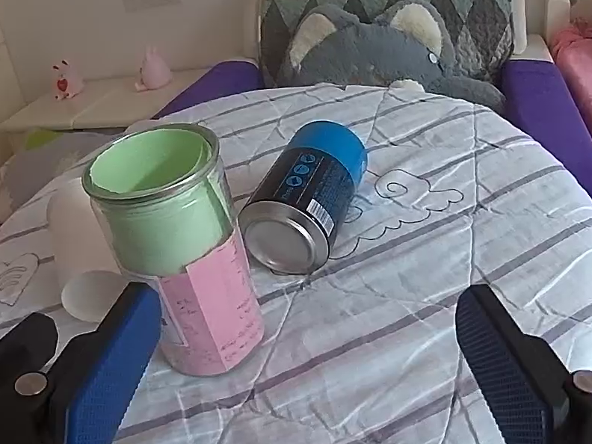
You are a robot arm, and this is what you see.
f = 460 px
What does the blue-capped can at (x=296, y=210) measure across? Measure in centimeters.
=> Best guess: 6.0 centimeters.
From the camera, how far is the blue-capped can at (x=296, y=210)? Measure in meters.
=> Close to 0.283 meters.
